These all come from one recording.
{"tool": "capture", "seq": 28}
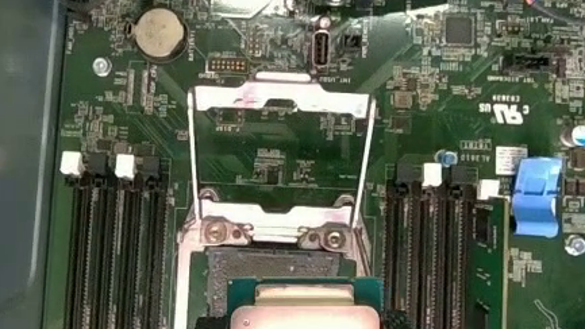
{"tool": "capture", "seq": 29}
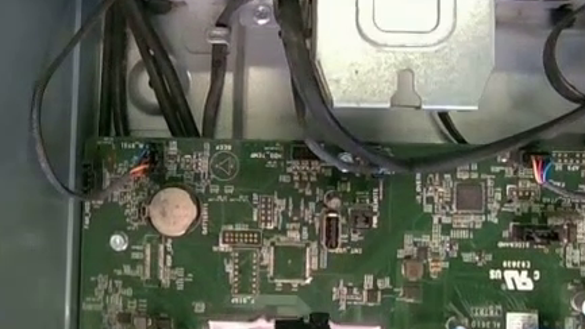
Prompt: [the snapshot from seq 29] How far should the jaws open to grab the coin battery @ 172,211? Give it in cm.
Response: Approx. 2 centimetres

